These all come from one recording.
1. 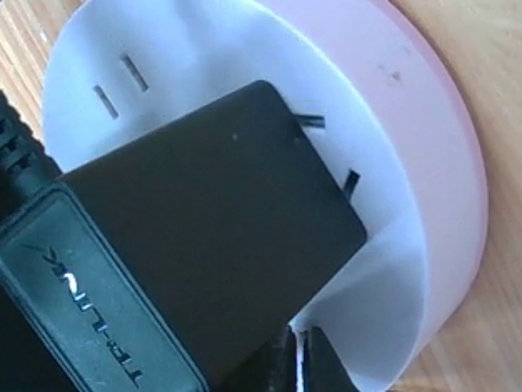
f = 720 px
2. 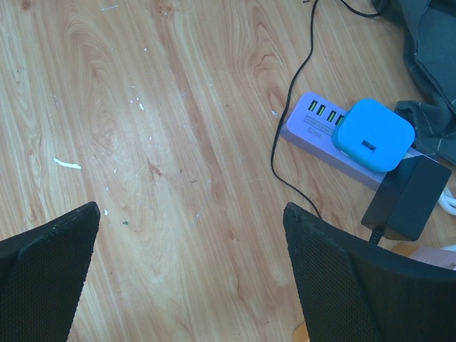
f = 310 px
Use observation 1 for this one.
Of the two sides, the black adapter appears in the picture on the left.
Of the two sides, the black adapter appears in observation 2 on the right.
